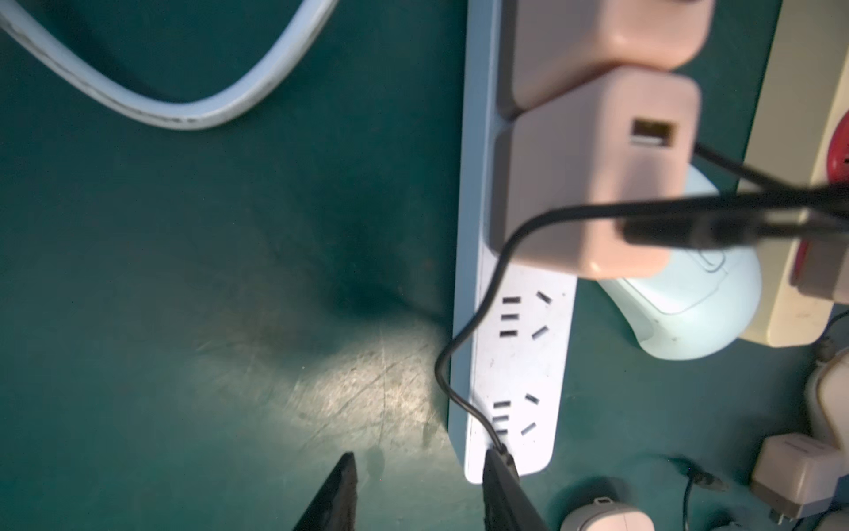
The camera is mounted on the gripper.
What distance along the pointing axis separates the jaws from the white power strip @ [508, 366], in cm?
3.1 centimeters
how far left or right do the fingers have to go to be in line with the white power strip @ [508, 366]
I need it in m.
0.036 meters to the right
